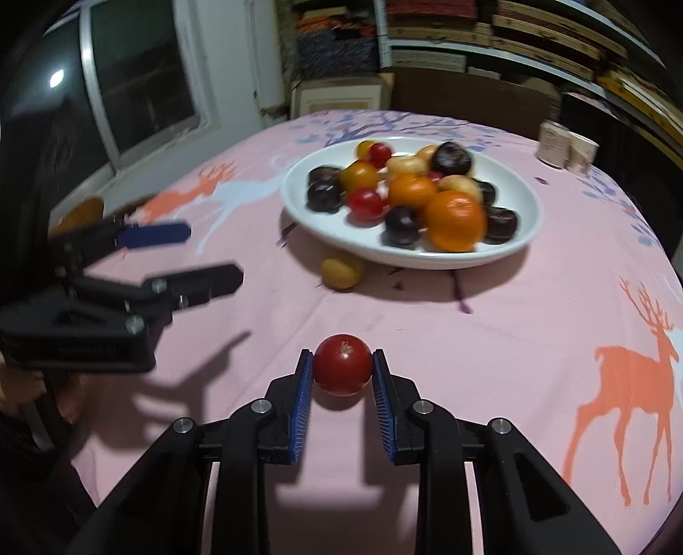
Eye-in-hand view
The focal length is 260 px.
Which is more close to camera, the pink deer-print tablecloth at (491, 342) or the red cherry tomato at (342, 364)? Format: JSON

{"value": "red cherry tomato"}

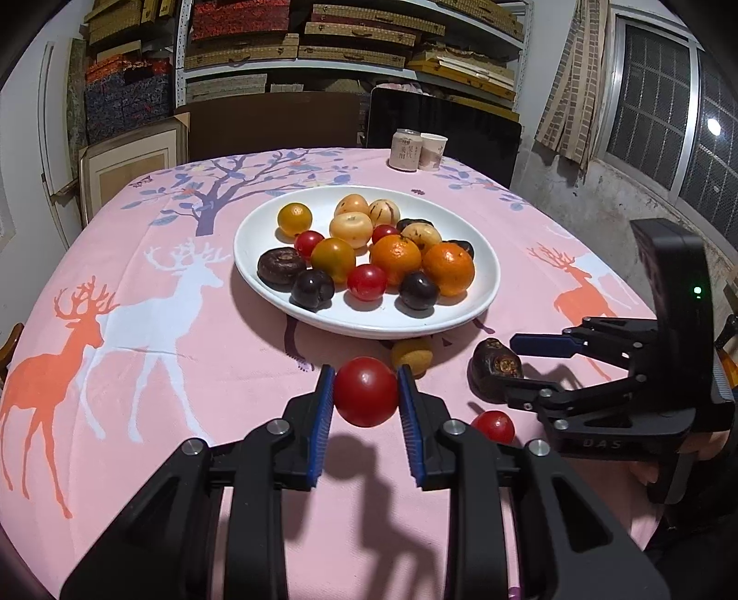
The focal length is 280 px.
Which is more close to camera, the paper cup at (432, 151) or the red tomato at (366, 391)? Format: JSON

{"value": "red tomato"}

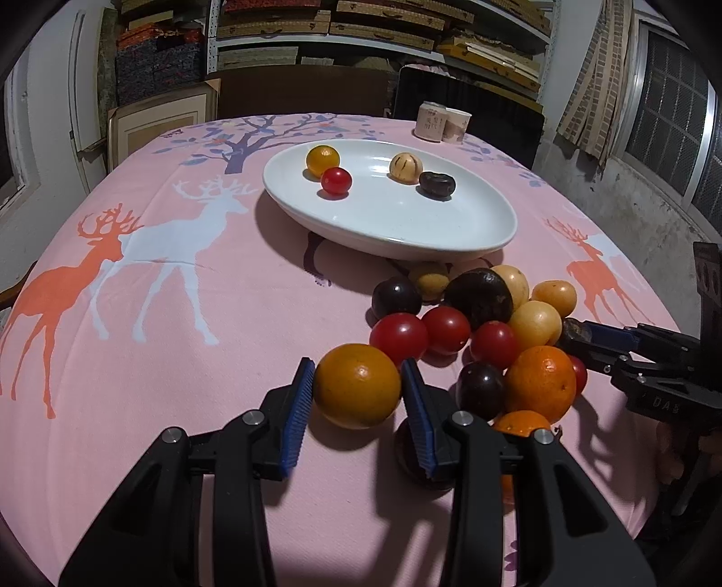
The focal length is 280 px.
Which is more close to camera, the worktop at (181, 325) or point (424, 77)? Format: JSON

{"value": "worktop at (181, 325)"}

